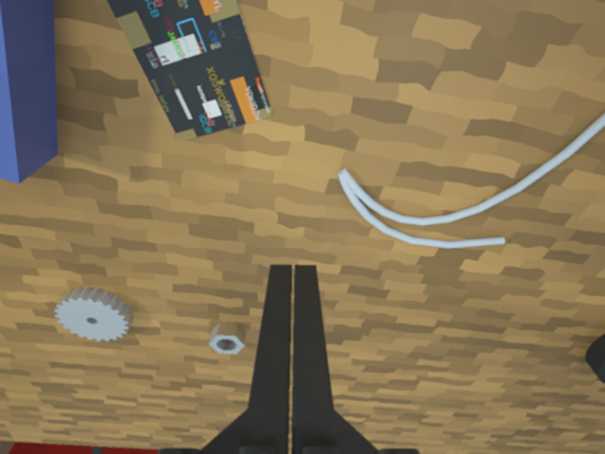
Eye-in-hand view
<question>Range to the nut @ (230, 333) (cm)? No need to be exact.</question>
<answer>about 27 centimetres</answer>
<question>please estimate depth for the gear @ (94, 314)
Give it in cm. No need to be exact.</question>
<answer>about 26 centimetres</answer>
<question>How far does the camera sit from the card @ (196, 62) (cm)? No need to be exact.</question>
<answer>about 16 centimetres</answer>
